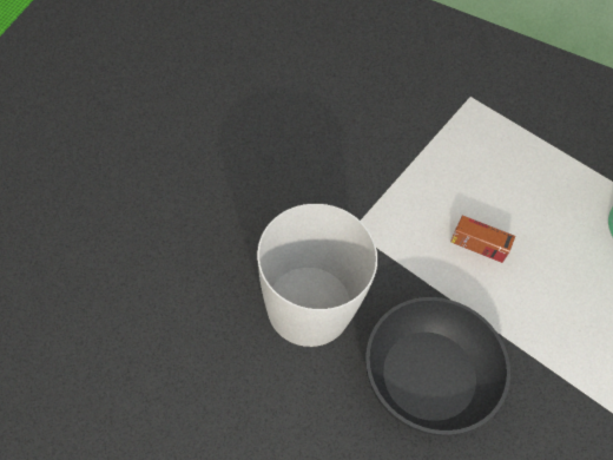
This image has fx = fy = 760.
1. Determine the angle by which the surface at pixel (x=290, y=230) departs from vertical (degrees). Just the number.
4
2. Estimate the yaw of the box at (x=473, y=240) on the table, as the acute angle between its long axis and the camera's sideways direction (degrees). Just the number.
24
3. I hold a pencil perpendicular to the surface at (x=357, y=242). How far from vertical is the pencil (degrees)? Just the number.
86
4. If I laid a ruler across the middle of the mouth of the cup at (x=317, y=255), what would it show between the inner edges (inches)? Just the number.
4
